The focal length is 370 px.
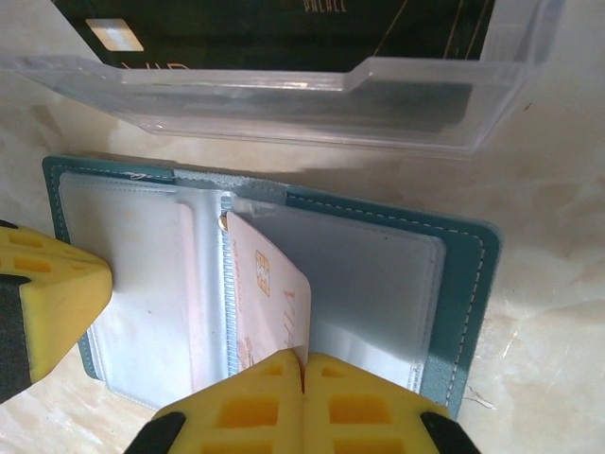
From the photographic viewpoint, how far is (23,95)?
136 mm

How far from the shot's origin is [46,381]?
19.6 cm

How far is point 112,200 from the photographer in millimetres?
129

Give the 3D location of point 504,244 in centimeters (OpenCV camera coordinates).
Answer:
(5.5, 0.4, 10.1)

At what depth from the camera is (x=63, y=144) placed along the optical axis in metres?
0.138

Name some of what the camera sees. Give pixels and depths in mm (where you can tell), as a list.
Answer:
- clear plastic tray [378, 96]
- card holder [464, 284]: 89 mm
- pale credit card [269, 284]: 101 mm

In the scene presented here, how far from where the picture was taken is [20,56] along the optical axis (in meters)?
0.128

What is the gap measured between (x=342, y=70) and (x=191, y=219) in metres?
0.069

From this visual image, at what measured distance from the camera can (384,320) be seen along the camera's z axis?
0.103 m

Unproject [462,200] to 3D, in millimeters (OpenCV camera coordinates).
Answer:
(43, -8, 100)

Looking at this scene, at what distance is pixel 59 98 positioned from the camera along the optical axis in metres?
0.132

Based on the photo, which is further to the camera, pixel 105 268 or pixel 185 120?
pixel 105 268

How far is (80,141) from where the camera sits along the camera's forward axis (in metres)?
0.135

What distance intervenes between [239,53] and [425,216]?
5.7cm

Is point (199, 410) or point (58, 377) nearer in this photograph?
point (199, 410)

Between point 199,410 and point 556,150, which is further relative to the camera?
point 556,150

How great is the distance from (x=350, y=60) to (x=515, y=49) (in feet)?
0.137

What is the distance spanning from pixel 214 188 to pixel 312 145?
0.035 meters
